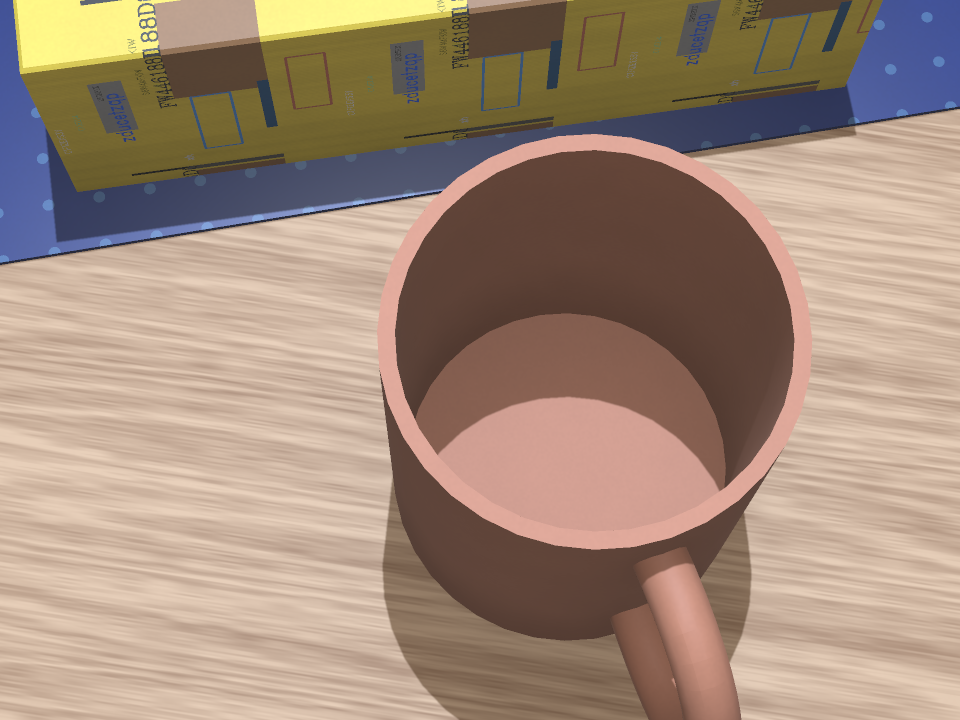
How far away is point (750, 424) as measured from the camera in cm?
39.0

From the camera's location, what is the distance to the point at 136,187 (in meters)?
0.45

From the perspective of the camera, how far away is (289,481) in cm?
42.8

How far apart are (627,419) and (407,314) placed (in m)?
0.08

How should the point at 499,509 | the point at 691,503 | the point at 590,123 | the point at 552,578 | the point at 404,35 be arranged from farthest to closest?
the point at 590,123 > the point at 691,503 > the point at 404,35 > the point at 552,578 > the point at 499,509

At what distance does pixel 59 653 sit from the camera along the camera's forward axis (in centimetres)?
41.7

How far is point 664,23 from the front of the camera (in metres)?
0.41

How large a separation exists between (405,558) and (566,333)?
0.194ft

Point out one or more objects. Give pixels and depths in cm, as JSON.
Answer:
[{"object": "mug", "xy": [592, 397], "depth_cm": 43.0}]

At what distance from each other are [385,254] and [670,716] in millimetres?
123

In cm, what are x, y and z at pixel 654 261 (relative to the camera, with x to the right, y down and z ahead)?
(3.4, -1.9, 39.3)

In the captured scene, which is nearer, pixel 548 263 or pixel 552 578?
pixel 552 578

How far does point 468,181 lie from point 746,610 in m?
0.12

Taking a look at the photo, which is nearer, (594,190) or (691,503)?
(594,190)

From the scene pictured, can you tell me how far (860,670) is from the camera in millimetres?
418

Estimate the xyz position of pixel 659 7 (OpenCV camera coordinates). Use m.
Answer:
(0.036, -0.070, 0.401)

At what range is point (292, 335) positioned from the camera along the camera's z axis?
1.436ft

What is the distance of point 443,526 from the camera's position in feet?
1.19
